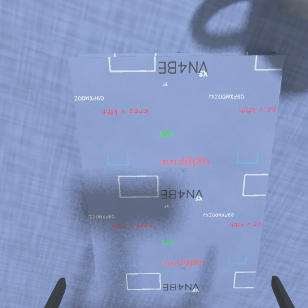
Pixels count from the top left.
[request] Work out which of the spot at pixel (229, 235) and the spot at pixel (108, 117) is closer to the camera. Reply in plain English.
[reply] Between the spot at pixel (229, 235) and the spot at pixel (108, 117), the one that comes first in depth is the spot at pixel (108, 117).
[request] Tell me how far into the scene the spot at pixel (259, 302) sits, measured from the camera. No need to be exact. Reply in plain English.
[reply] As far as I can tell, the spot at pixel (259, 302) is 28 cm from the camera.
[request] How far away from the viewer does the spot at pixel (89, 187) sit? No need to be exact. Reply in plain English.
[reply] In camera coordinates, the spot at pixel (89, 187) has a depth of 21 cm.
[request] The spot at pixel (44, 177) is how far from the camera? No need to be exact. Reply in plain English.
[reply] The spot at pixel (44, 177) has a depth from the camera of 24 cm.
[request] The spot at pixel (237, 133) — depth? No need to be exact. Reply in plain English.
[reply] In this image, the depth of the spot at pixel (237, 133) is roughly 20 cm.
[request] What is the depth value of the spot at pixel (291, 155)? No need to be exact. Reply in plain English.
[reply] The distance between the lens and the spot at pixel (291, 155) is 22 cm.
[request] So how far is the spot at pixel (89, 187) from the spot at pixel (291, 155)? No need to be exact. Reply in plain English.
[reply] The Euclidean distance from the spot at pixel (89, 187) to the spot at pixel (291, 155) measures 15 cm.
